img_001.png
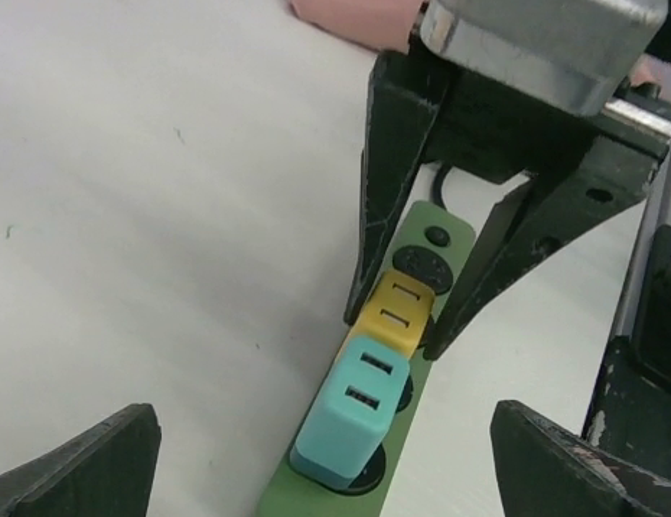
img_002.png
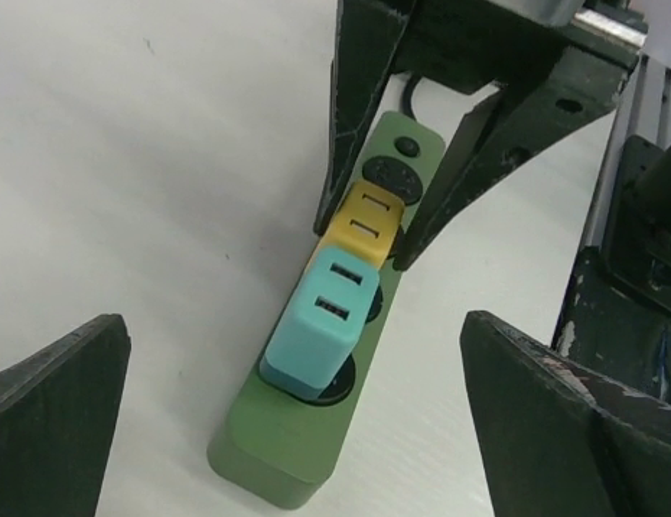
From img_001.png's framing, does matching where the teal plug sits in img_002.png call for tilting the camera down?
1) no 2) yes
2
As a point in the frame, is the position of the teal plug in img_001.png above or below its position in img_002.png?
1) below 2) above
1
